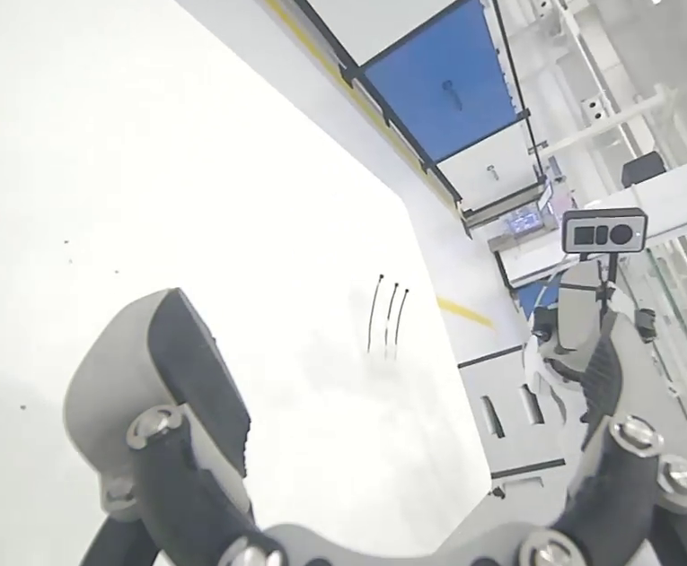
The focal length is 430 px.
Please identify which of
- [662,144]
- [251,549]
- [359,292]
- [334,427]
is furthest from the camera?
[662,144]

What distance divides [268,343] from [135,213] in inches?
5.60

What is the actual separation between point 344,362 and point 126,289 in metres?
0.247

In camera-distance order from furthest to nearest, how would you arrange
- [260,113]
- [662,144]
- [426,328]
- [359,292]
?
[662,144] > [426,328] > [359,292] > [260,113]

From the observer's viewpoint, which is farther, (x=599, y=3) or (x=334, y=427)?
(x=599, y=3)

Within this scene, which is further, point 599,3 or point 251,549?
point 599,3

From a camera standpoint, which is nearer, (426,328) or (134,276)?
(134,276)

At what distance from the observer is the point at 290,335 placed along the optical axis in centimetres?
39.8

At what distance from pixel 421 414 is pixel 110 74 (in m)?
0.505

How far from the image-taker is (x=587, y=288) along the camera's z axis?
0.326 m

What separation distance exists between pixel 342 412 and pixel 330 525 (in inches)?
4.10

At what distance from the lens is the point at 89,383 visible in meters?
0.087

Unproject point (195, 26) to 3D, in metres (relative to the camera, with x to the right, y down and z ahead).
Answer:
(-0.144, -0.251, 0.426)

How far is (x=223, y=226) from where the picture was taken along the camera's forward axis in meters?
0.368

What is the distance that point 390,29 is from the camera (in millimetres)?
1982

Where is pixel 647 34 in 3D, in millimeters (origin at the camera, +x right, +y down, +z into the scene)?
(3107, -2572, 3905)

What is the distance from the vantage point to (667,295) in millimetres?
4128

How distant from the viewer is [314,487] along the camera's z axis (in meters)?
0.350

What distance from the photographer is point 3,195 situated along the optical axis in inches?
9.03

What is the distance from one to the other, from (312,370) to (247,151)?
0.745 feet

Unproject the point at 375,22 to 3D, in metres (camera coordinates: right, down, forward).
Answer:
(0.149, -1.214, 1.949)

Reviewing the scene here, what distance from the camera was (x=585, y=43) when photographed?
414.0cm
